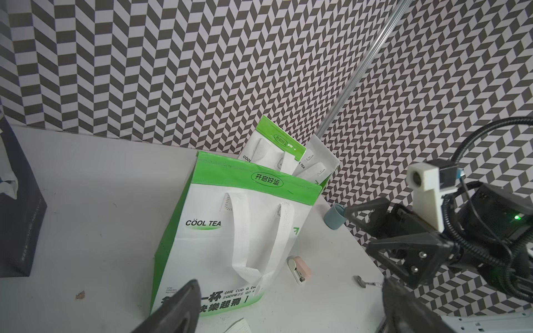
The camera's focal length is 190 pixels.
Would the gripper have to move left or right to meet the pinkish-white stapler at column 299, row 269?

My answer: right.

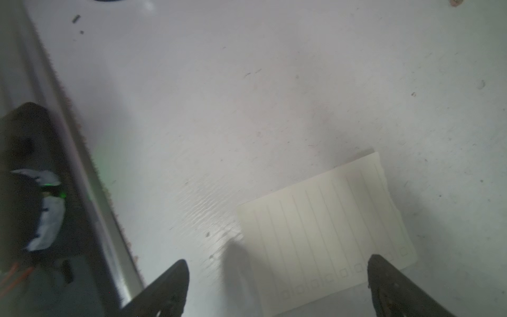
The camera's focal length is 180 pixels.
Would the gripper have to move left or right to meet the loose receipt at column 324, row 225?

My answer: right.

